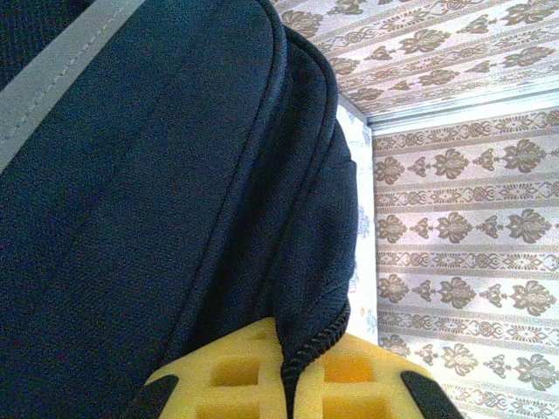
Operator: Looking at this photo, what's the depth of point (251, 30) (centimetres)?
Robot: That's 10.5cm.
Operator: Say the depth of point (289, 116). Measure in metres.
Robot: Close to 0.103m.
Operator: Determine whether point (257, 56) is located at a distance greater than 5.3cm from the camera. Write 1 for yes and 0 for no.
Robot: 1
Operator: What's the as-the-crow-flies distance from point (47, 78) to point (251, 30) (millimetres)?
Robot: 58mm
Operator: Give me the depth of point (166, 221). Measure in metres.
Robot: I'd say 0.089m.
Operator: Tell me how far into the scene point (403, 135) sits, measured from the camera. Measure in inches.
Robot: About 31.9in from the camera.
